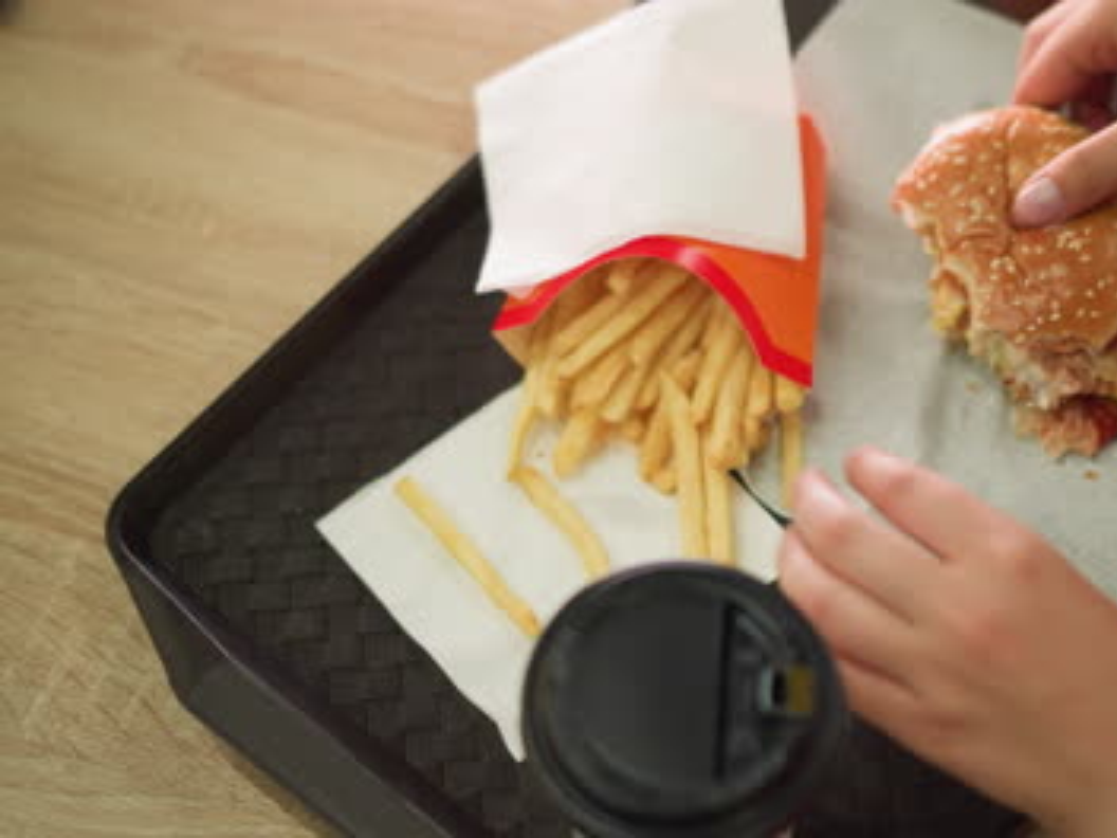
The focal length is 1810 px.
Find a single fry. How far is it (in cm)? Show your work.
Location: (687, 468)
Opposite edges: (667, 376), (699, 557)
Size in the image = √((699 - 667)² + (557 - 376)²) = 184 px
Real size ≈ 5.9 cm
Depth = focal length · real size / size in the image = 1810 · 5.9 / 184 = 58.0 cm
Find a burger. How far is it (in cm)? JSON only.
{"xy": [1051, 284], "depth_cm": 58.8}
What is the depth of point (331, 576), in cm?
57.6
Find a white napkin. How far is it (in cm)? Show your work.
Location: (506, 547)
Opposite edges: (356, 572), (760, 509)
Size in the image = √((760 - 356)² + (572 - 509)²) = 409 px
Real size ≈ 13.1 cm
Depth = focal length · real size / size in the image = 1810 · 13.1 / 409 = 58.0 cm
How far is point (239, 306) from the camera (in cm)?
62.6
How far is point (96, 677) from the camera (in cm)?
56.0
